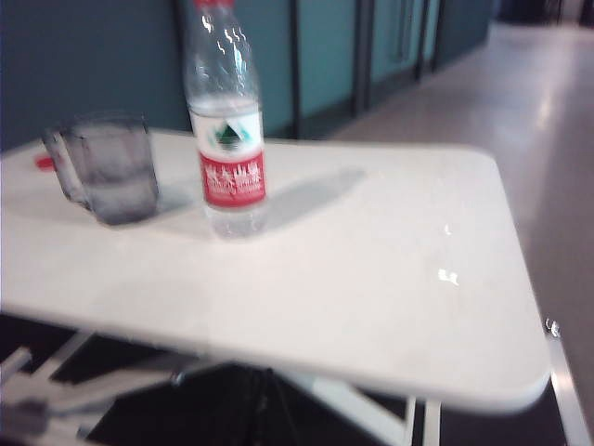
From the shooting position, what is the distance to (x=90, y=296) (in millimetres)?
346

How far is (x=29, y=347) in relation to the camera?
0.745 meters

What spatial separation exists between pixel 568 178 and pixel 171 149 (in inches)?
90.79

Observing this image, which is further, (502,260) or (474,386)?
(502,260)

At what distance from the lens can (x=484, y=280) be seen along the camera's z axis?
0.351m

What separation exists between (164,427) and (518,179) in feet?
7.392

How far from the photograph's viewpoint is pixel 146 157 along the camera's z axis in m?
0.435

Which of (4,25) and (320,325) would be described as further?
(4,25)

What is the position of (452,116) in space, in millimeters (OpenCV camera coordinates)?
(1194, -835, 3371)

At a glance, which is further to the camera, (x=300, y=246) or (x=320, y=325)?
(x=300, y=246)

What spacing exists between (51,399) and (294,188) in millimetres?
483

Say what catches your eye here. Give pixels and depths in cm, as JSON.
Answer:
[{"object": "bottle", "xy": [227, 139], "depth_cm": 35.9}]

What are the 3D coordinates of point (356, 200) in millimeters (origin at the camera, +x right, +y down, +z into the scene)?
(64, -25, 493)

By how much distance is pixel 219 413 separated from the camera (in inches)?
23.66

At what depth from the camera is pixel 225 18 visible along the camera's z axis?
33.7cm

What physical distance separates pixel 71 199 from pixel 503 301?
0.441m

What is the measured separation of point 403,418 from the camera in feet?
1.873

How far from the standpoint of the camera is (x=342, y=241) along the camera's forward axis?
412mm
